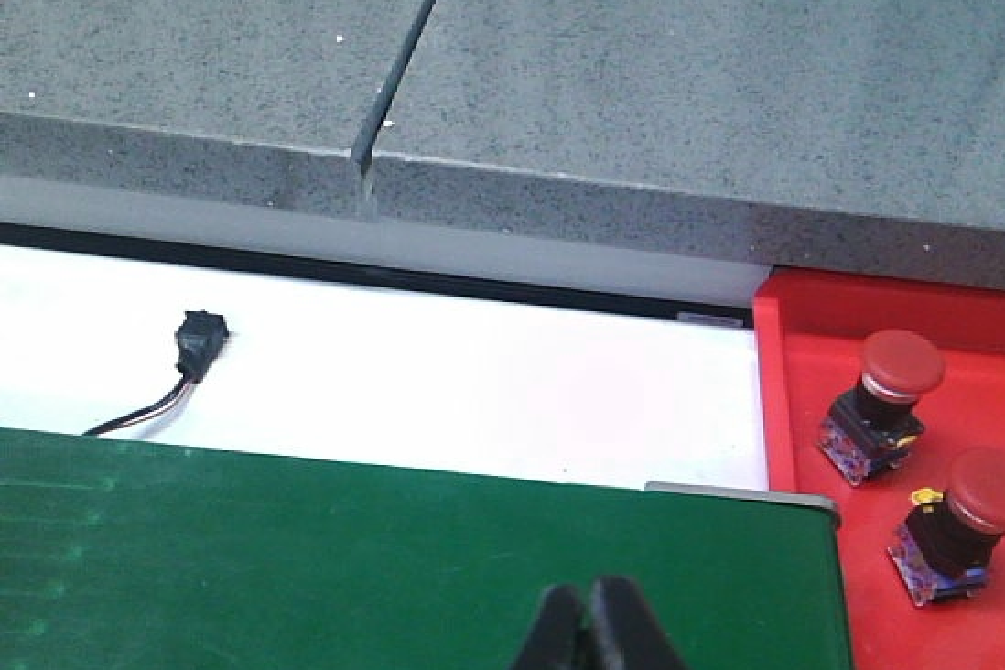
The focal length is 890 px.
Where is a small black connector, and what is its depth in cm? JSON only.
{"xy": [202, 335], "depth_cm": 47.5}
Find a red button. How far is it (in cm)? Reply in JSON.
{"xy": [994, 491], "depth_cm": 36.1}
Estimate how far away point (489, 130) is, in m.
0.475
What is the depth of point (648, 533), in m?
0.348
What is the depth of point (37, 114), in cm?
45.4
